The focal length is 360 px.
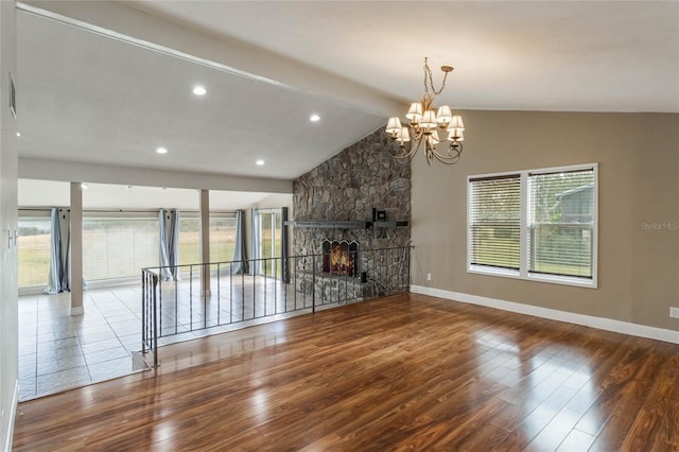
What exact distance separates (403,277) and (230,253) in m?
7.26

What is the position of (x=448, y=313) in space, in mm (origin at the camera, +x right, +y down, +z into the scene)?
(1568, 1262, 5168)

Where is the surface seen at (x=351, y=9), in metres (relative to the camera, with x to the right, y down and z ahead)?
(0.09, -1.56, 2.58)

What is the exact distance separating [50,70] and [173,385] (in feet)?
12.0

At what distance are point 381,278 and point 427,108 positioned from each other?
4.29 meters

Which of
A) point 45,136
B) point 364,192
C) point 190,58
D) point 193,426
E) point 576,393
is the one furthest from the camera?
point 364,192

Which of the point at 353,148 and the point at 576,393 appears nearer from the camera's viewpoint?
the point at 576,393

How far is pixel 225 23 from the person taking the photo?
3.31m

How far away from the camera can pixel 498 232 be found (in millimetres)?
5574

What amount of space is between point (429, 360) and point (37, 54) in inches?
198

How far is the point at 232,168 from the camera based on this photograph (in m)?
8.07

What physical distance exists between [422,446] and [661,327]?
3676 millimetres

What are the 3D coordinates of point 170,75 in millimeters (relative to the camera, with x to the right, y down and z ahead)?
(-2069, -1836, 4383)

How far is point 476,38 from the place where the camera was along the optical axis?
8.94 ft

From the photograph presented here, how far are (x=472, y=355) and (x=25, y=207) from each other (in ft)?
33.6

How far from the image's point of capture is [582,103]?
411cm

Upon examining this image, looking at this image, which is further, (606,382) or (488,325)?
(488,325)

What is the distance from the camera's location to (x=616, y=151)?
4.36 m

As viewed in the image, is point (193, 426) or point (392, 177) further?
point (392, 177)

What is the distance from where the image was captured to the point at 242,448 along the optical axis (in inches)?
85.6

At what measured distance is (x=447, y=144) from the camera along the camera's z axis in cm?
616

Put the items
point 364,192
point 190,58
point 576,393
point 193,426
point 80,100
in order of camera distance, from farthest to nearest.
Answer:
point 364,192, point 80,100, point 190,58, point 576,393, point 193,426

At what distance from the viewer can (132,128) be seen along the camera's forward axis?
18.1 ft
